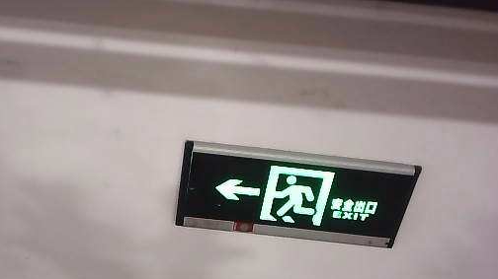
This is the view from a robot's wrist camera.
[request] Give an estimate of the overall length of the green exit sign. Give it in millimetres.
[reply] 378 mm
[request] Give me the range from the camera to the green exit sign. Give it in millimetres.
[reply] 737 mm
